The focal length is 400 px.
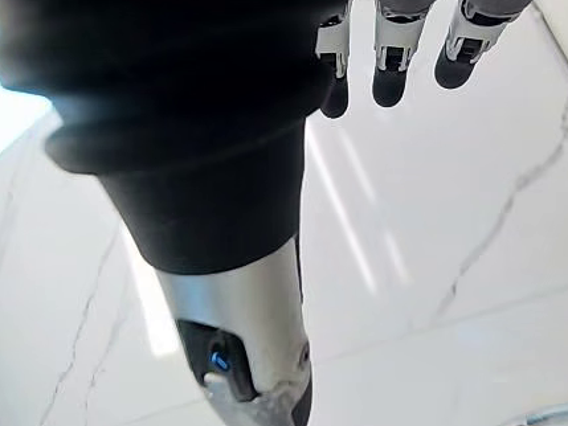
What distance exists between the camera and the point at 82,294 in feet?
2.40

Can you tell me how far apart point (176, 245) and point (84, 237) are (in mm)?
757

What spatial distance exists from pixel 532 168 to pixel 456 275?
0.14 meters

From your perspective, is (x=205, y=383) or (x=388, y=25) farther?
(x=388, y=25)

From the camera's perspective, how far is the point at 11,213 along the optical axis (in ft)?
2.79

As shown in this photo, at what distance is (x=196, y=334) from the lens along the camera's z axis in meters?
0.07

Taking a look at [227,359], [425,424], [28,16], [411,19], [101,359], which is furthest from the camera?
[101,359]

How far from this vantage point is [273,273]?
2.51 inches

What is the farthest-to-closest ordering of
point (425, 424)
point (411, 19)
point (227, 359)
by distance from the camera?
point (425, 424)
point (411, 19)
point (227, 359)

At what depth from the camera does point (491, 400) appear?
15.99 inches

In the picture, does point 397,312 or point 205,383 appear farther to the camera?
point 397,312

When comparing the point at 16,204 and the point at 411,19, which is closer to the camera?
the point at 411,19

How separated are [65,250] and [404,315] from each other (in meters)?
0.62

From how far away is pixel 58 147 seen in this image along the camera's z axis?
0.07 m

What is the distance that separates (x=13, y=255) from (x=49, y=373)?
25.3 centimetres

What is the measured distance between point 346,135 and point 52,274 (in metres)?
0.62

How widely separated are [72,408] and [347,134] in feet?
2.26

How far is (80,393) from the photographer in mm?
731

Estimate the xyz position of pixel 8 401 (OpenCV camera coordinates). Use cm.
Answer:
(-56.4, 38.7, 84.2)

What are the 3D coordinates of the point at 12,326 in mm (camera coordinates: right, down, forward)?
(-555, 232, 842)

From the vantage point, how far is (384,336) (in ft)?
1.55

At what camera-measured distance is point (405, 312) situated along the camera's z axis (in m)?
0.47

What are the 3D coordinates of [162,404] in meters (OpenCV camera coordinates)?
(-0.187, 0.295, 0.627)
